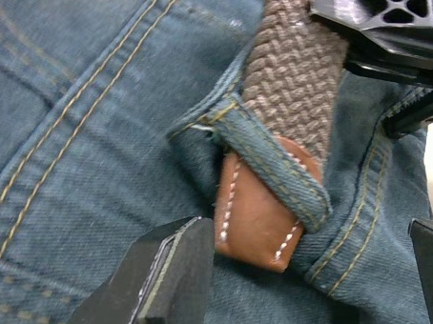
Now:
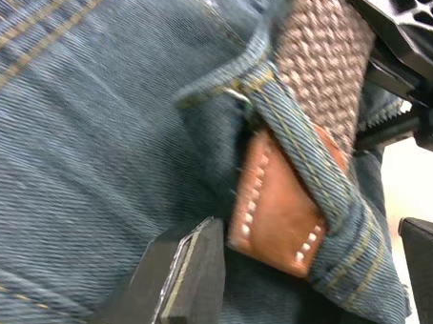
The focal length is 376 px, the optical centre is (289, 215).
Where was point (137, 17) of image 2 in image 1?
[168, 58]
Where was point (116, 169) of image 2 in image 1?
[162, 198]
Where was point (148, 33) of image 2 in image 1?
[179, 71]
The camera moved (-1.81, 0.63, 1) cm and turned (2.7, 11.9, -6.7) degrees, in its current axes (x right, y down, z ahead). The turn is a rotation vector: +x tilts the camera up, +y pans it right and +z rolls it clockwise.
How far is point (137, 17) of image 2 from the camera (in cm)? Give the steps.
Same point in image 1: (168, 58)
Lens distortion: small
Without the rotation = (168, 58) rotated by (-2.7, -11.9, 6.7) degrees = (98, 47)
Disparity in x = 98 - 137 = -39 px
Pixels from centre = 98 - 289 = -191 px
Depth = (focal length * move right - pixels from centre * move ahead) / disparity = (376 * (-1.81) - (-191) * 1) / (-39) = (-680.56 - (-191)) / (-39) = -489.56 / (-39) = 12.6 cm
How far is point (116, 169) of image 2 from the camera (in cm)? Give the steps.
Same point in image 1: (162, 198)
Lens distortion: small
Without the rotation = (162, 198) rotated by (-2.7, -11.9, 6.7) degrees = (70, 194)
Disparity in x = 70 - 116 = -46 px
Pixels from centre = 70 - 289 = -219 px
Depth = (focal length * move right - pixels from centre * move ahead) / disparity = (376 * (-1.81) - (-219) * 1) / (-46) = (-680.56 - (-219)) / (-46) = -461.56 / (-46) = 10.0 cm
